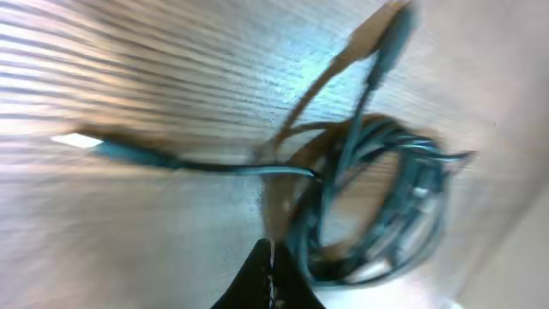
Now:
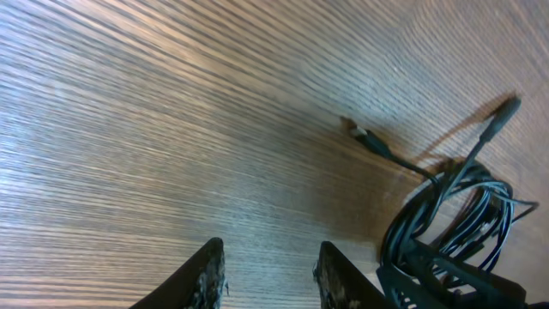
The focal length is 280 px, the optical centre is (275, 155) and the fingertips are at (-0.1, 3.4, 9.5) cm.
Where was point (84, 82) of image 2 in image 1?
out of view
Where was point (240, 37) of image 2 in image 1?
out of view
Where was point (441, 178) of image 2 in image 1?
[322, 166]
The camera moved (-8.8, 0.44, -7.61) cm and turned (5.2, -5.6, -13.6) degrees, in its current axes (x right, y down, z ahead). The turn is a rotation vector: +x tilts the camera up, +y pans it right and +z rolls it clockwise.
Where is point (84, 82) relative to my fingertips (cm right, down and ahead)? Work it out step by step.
Same point in image 1: out of view, so can't triangulate
Depth ≈ 9.8 cm
Right of the camera = (x - centre x) × depth / focal length = (84 - 275) × 9.8 / 280 = -6.7 cm
Down from the camera = (y - centre y) × depth / focal length = (82 - 155) × 9.8 / 280 = -2.6 cm
From the fingertips = (right, down, depth) - fingertips = (-6.7, -2.6, 9.8) - (-0.1, 3.4, 9.5) = (-6.6, -6.0, 0.3) cm
Would closing now pinch that exact spot? no
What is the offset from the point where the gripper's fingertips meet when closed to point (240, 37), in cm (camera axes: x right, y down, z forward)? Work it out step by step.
Same point in image 1: out of view, so can't triangulate
Depth ≈ 10.8 cm
Right of the camera = (x - centre x) × depth / focal length = (240 - 275) × 10.8 / 280 = -1.4 cm
Down from the camera = (y - centre y) × depth / focal length = (37 - 155) × 10.8 / 280 = -4.6 cm
From the fingertips = (right, down, depth) - fingertips = (-1.4, -4.6, 10.8) - (-0.1, 3.4, 9.5) = (-1.3, -8.0, 1.3) cm
Would closing now pinch that exact spot? no
